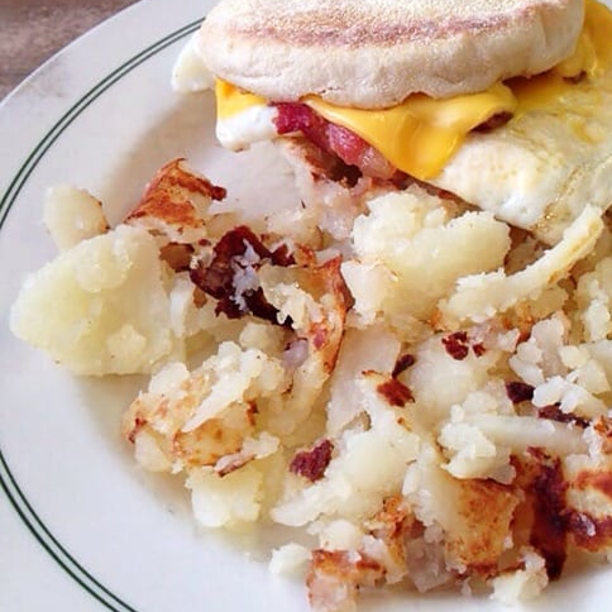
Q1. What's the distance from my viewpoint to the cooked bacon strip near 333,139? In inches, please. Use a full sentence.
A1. The depth of the cooked bacon strip near 333,139 is 16.7 inches.

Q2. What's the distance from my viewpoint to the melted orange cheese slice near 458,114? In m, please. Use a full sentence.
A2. From where the picture was taken, the melted orange cheese slice near 458,114 is about 0.414 meters away.

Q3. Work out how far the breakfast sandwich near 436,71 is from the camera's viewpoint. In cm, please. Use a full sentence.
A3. Along the camera's viewing axis, the breakfast sandwich near 436,71 is 41.2 centimeters out.

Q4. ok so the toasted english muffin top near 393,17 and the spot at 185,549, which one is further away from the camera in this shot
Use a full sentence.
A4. Of the toasted english muffin top near 393,17 and the spot at 185,549, the more remote from the camera is the toasted english muffin top near 393,17.

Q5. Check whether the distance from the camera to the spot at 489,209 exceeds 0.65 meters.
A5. no

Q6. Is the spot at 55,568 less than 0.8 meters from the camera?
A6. yes

